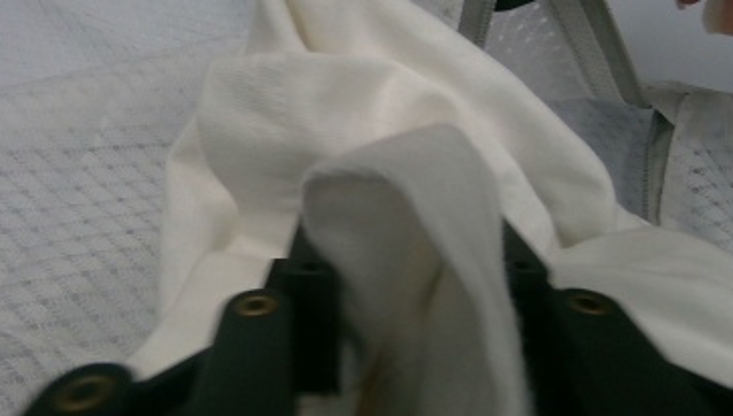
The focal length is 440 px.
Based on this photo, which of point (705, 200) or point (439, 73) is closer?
point (439, 73)

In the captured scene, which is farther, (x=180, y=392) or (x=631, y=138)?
(x=631, y=138)

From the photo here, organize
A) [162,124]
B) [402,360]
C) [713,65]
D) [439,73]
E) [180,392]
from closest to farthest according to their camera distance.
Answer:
[180,392]
[402,360]
[439,73]
[162,124]
[713,65]

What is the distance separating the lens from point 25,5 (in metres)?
0.171

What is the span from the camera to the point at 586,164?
0.135 metres

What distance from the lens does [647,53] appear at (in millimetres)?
212

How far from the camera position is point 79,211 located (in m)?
0.142

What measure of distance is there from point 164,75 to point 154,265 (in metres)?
0.076

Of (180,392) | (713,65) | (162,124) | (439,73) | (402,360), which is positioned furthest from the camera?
(713,65)

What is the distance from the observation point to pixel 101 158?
150 millimetres

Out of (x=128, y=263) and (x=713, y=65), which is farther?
(x=713, y=65)

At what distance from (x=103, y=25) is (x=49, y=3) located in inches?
0.98

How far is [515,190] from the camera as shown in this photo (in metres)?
0.131

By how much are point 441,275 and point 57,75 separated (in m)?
0.164

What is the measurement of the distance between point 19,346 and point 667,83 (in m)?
0.267

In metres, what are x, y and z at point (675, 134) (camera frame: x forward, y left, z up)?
(0.191, -0.132, 0.032)

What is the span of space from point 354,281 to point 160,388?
38 millimetres

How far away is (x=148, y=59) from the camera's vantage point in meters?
0.169

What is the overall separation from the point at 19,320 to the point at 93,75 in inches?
3.61

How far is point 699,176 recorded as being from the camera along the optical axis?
184mm

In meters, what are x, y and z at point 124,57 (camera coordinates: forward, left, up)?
(0.168, 0.095, 0.059)

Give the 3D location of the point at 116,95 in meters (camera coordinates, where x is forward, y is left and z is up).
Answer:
(0.161, 0.094, 0.042)

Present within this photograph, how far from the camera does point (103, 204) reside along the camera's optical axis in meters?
0.144
